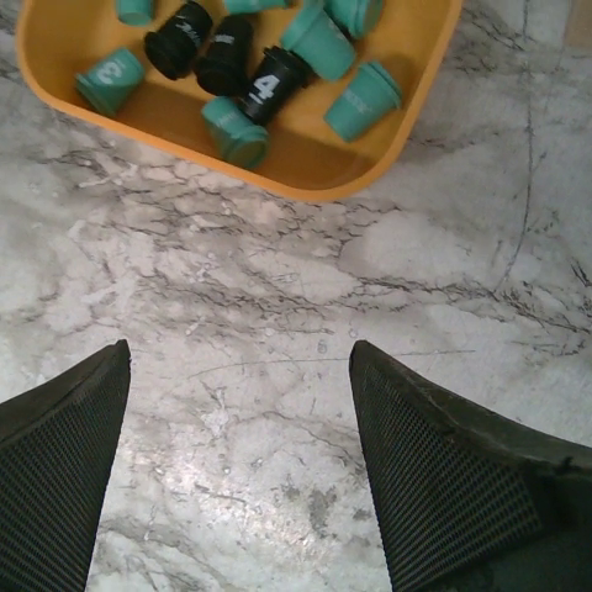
From the viewpoint of this photo, the black coffee capsule at [284, 73] is 293mm away.
The off-center distance of the black coffee capsule at [284, 73] from the gripper centerline is 28mm to the right.
